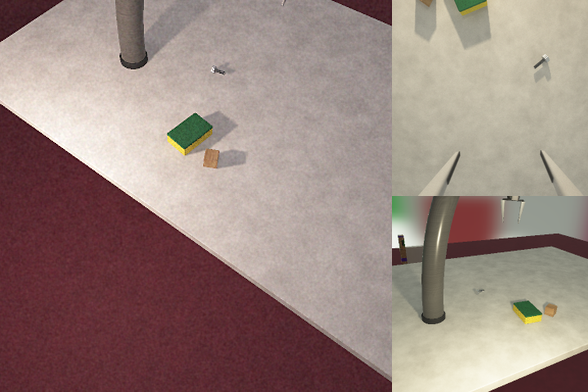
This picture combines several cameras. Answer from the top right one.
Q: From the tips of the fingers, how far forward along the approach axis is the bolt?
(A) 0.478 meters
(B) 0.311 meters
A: B
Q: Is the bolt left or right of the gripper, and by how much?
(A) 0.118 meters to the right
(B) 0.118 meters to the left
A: A
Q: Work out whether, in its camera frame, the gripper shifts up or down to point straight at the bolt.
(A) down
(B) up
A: B
